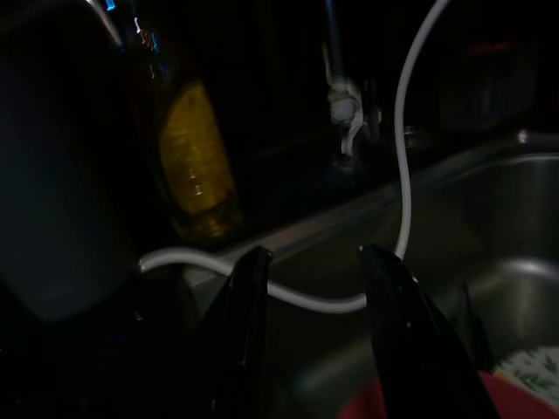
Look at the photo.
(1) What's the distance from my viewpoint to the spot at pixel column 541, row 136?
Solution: 50.3cm
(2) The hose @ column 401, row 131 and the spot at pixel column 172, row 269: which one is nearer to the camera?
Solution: The spot at pixel column 172, row 269
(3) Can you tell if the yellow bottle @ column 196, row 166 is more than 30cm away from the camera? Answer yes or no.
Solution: Yes
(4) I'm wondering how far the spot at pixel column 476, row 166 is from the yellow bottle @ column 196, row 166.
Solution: 37.5cm
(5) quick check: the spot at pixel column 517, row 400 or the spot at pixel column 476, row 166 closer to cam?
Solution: The spot at pixel column 517, row 400
